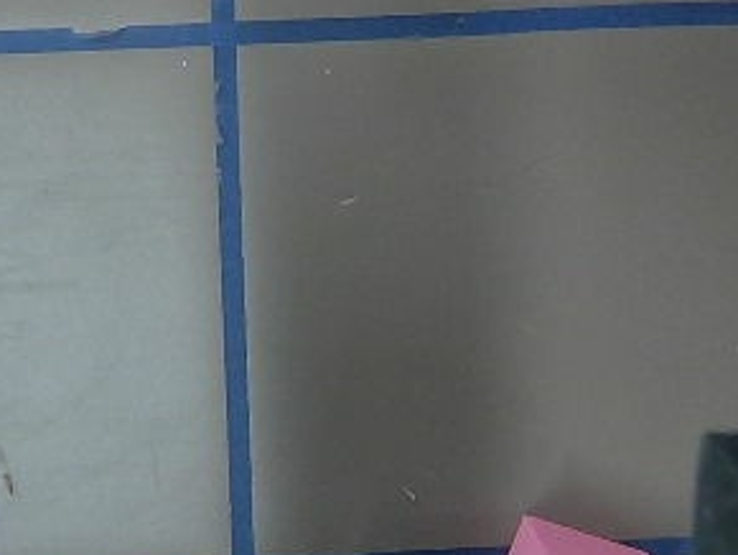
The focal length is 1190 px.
**Question:** The surface at (466, 238) — depth? [m]
**Answer:** 0.520 metres.

**Question:** Quick one: depth of the surface at (13, 143)? [m]
**Answer:** 0.489 metres.

**Question:** What is the distance between the surface at (466, 238) and the surface at (645, 212), measured point to point? [m]
**Answer:** 0.077 metres.

**Question:** Range to the surface at (390, 57)? [m]
**Answer:** 0.499 metres.

**Question:** Depth estimate for the surface at (703, 390), please. [m]
**Answer:** 0.546 metres.

**Question:** what is distance between the surface at (329, 400) and the surface at (13, 143)
[m]
**Answer:** 0.176 metres.

**Question:** What's the depth of the surface at (329, 400) in this frame? [m]
**Answer:** 0.529 metres.

**Question:** What's the camera depth reading for the surface at (645, 212)? [m]
**Answer:** 0.526 metres.

